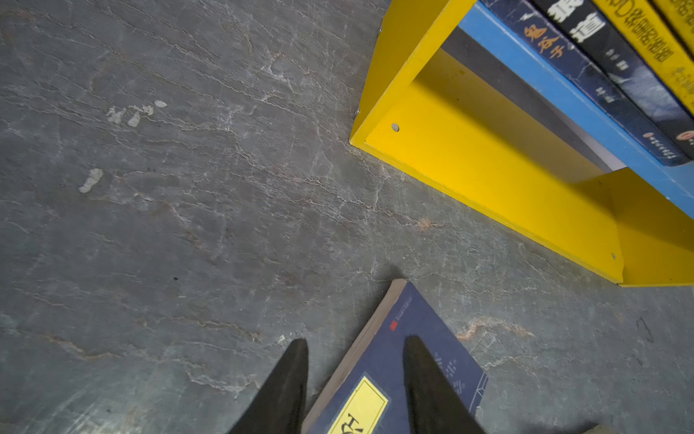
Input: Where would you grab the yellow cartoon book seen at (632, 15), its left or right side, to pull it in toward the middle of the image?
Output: Left.
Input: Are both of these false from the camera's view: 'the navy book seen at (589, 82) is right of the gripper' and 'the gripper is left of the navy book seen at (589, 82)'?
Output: No.
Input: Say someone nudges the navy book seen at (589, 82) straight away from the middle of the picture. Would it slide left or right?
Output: Right.
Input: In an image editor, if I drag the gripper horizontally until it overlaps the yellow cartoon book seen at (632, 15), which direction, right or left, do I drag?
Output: Right.
